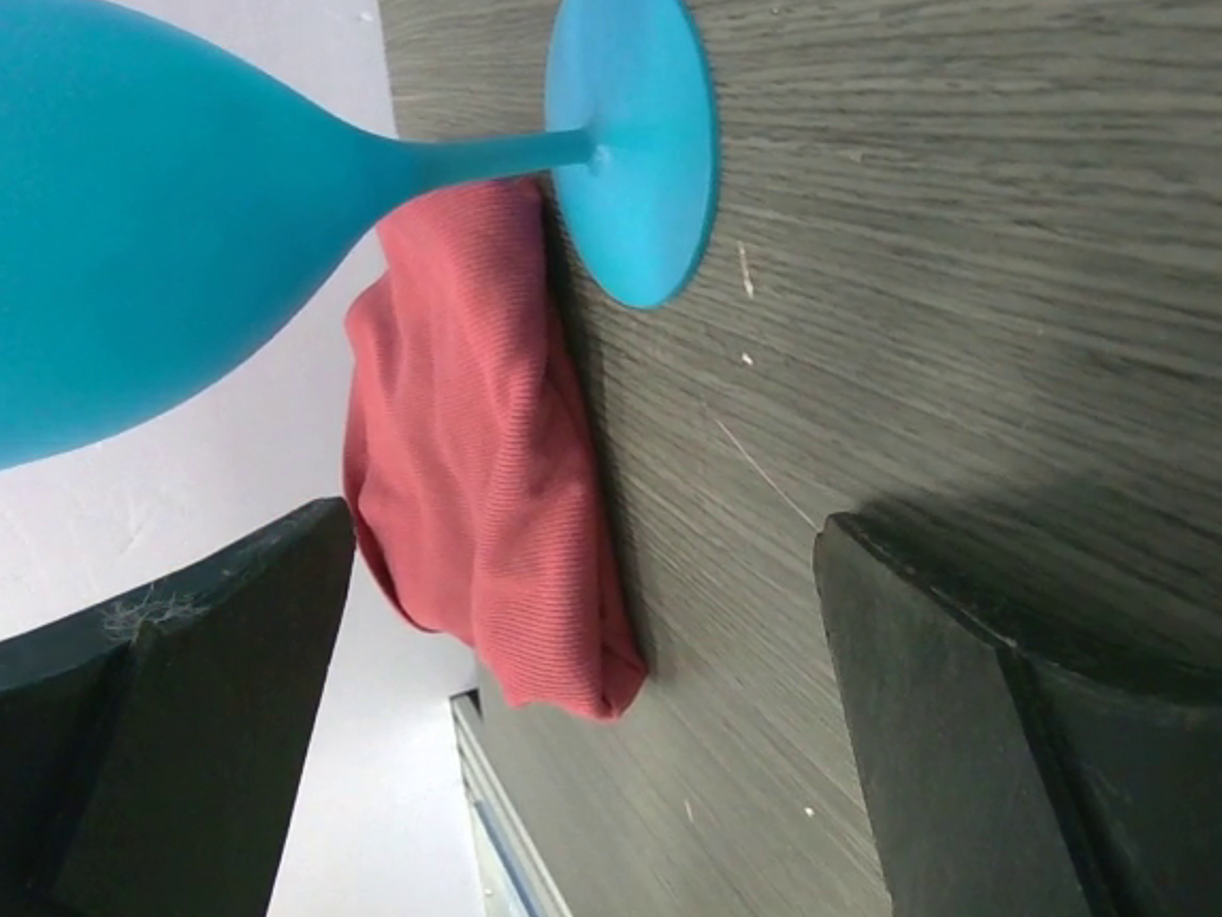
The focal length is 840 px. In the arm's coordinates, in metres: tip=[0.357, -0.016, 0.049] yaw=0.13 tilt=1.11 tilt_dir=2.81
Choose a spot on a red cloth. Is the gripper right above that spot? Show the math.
Red cloth: pixel (504, 483)
Spot straight below the gripper: (768, 469)
Offset right in the image ≈ -0.072 m
Offset up in the image ≈ -0.033 m
Image right, in the arm's axes = (cos(yaw), sin(yaw)) = (cos(0.13), sin(0.13)) = (0.992, 0.130)
Image up, in the arm's axes = (-sin(yaw), cos(yaw)) = (-0.130, 0.992)
Move = offset right × image right + offset up × image up = -0.072 × (0.992, 0.130) + (-0.033) × (-0.130, 0.992) = (-0.067, -0.042) m
Goal = tip + move = (0.357, -0.016) + (-0.067, -0.042) = (0.290, -0.058) m
Length of the move = √((-0.067)² + (-0.042)²) = 0.079 m
Lined up (within 0.02 m)? 0.079 ≥ 0.02, so no
